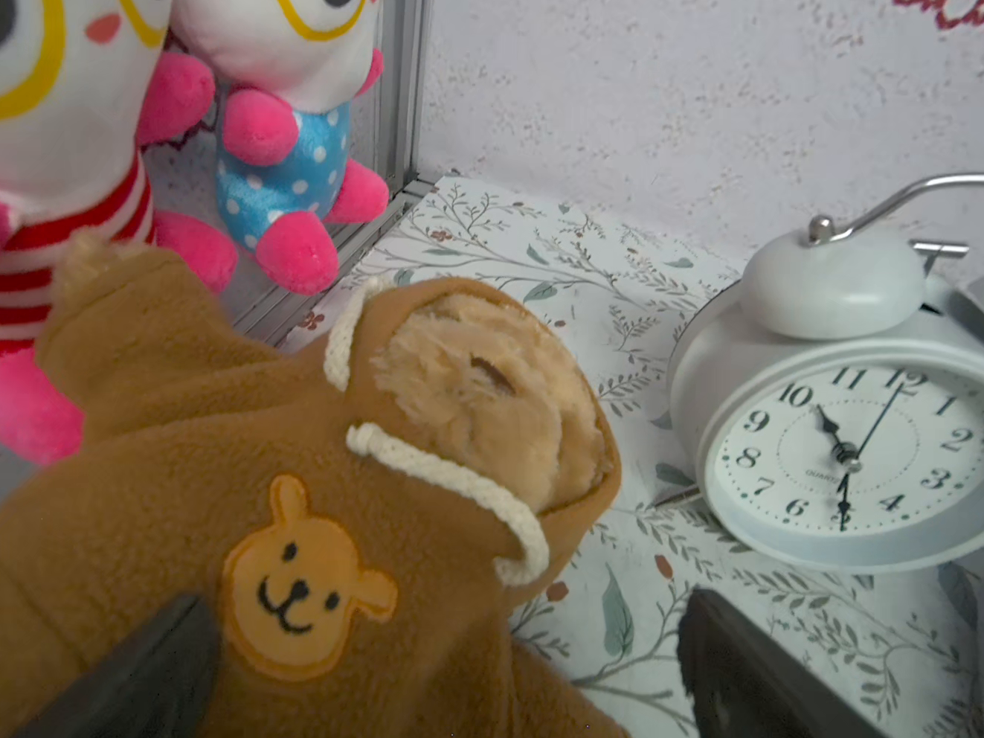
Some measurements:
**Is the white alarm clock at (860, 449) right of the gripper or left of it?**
right

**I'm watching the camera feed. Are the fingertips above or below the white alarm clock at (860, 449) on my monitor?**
below

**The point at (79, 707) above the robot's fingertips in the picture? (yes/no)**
no

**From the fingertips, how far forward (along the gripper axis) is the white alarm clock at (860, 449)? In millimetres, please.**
75mm

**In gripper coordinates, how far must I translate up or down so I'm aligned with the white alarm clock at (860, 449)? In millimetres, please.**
down by 23mm

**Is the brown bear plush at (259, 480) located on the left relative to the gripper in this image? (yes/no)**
yes

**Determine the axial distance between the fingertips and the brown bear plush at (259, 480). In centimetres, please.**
2.4cm

